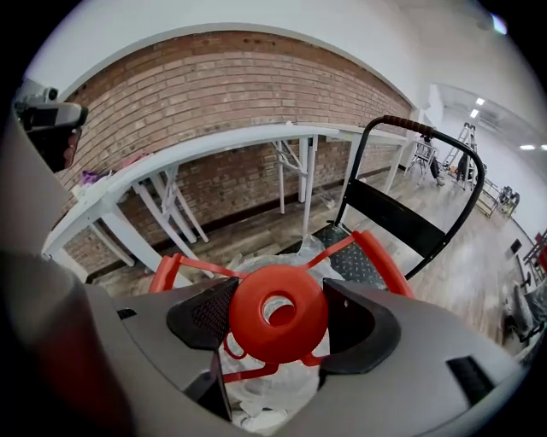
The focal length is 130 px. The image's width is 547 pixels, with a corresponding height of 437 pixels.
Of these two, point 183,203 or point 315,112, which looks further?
point 315,112

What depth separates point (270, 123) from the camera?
79.9cm

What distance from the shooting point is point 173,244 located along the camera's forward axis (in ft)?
3.093

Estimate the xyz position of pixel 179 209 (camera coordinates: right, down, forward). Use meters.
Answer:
(-0.773, -0.057, 0.838)

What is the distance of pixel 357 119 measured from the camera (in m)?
1.079

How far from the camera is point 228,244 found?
3.135 ft

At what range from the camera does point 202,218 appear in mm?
971

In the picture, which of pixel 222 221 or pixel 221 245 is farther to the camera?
pixel 222 221

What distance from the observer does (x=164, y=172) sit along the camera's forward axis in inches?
25.83

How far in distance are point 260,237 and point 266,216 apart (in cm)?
25.5

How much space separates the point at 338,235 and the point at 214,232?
98.1cm

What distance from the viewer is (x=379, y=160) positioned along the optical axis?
1.714 meters

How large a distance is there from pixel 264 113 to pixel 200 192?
731mm

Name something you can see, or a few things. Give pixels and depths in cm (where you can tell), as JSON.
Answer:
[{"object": "red carrying handle", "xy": [385, 260]}, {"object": "cap", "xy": [256, 299], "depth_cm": 6.9}, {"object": "cart deck", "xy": [350, 256], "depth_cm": 63.0}]

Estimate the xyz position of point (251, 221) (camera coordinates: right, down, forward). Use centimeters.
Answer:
(-25.1, 4.2, 114.1)

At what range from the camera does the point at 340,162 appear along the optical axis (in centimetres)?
133.8

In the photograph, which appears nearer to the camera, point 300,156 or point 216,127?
point 216,127

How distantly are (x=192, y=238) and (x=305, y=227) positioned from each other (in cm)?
92.2
